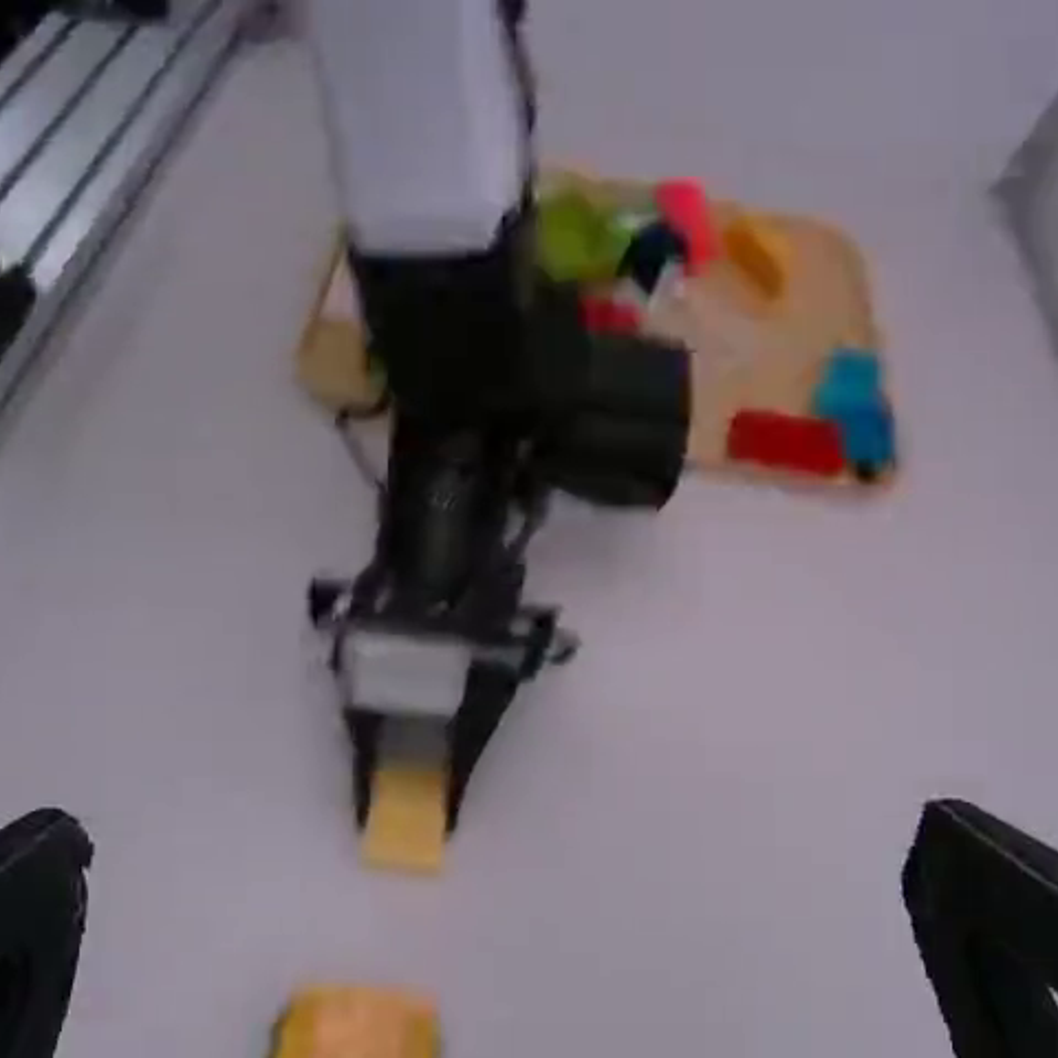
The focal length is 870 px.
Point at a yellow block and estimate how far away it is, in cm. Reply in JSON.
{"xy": [402, 838], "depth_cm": 36.3}
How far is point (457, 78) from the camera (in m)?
0.234
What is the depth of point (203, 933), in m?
0.343
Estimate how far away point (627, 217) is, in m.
0.597
